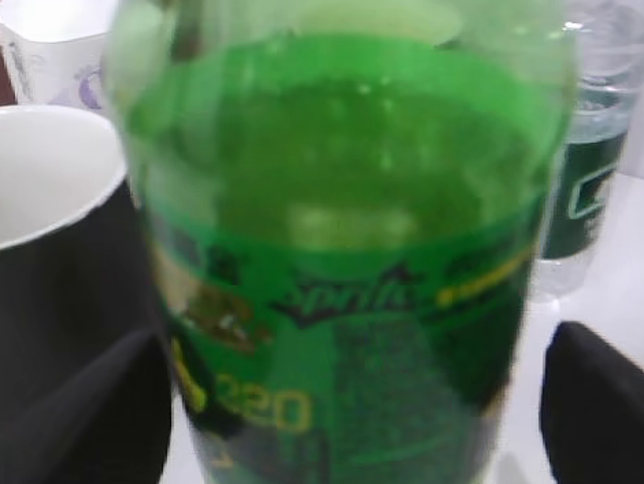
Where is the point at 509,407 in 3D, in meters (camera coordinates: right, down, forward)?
(0.059, 0.052, 0.208)

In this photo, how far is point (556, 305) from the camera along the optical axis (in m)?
0.242

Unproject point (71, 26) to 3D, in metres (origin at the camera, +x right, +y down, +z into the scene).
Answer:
(-0.095, -0.082, 0.265)

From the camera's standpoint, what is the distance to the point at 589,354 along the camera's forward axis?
0.319 feet

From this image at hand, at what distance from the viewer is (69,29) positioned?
0.868ft

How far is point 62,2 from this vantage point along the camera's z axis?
0.267 metres

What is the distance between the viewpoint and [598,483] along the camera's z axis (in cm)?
9.2

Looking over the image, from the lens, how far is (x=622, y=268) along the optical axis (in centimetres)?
25.6

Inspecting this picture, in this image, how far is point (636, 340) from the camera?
0.742 feet

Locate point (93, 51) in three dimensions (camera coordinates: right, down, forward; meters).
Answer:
(-0.088, -0.074, 0.268)

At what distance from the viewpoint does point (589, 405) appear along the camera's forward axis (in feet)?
0.311

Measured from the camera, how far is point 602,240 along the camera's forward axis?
270 millimetres
